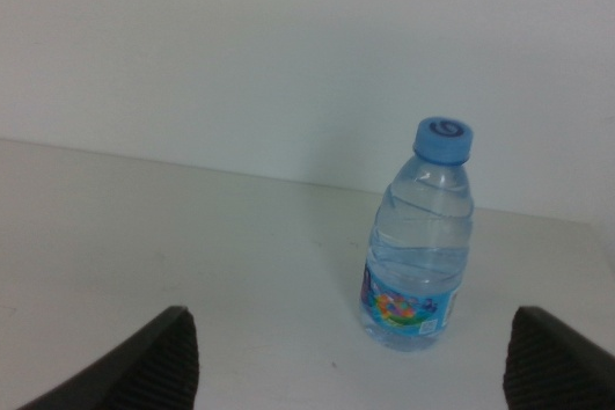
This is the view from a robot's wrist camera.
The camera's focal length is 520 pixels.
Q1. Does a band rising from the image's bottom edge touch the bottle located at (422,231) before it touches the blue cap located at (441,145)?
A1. yes

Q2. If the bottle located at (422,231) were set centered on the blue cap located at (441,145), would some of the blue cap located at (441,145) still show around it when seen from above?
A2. no

